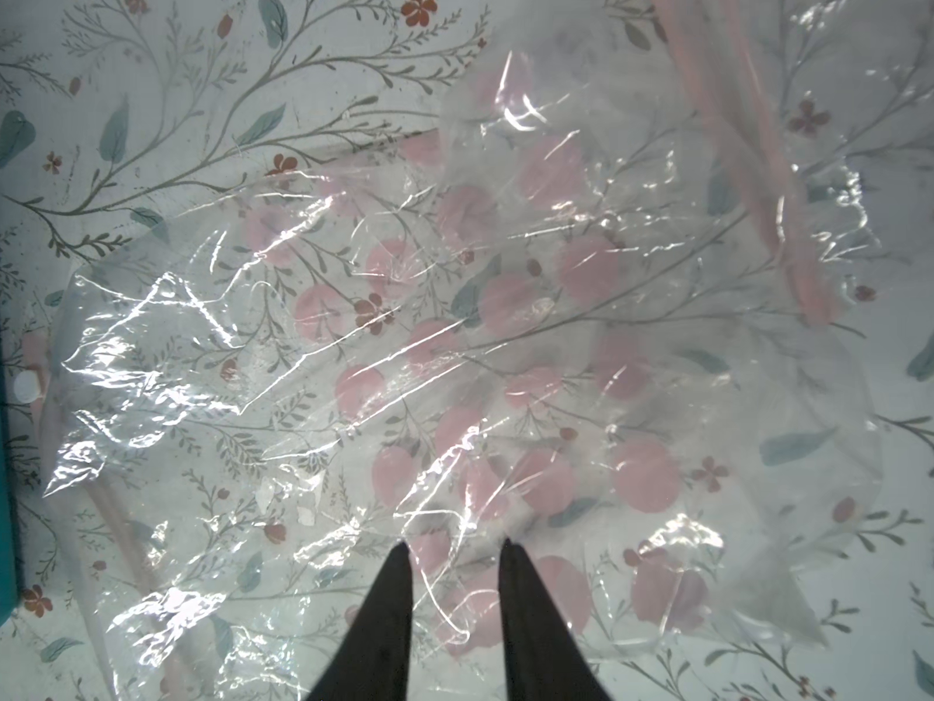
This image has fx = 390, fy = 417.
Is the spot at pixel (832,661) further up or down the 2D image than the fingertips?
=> down
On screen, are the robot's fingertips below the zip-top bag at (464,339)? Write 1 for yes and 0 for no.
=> 1
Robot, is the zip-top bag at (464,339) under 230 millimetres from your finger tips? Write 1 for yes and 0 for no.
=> 1
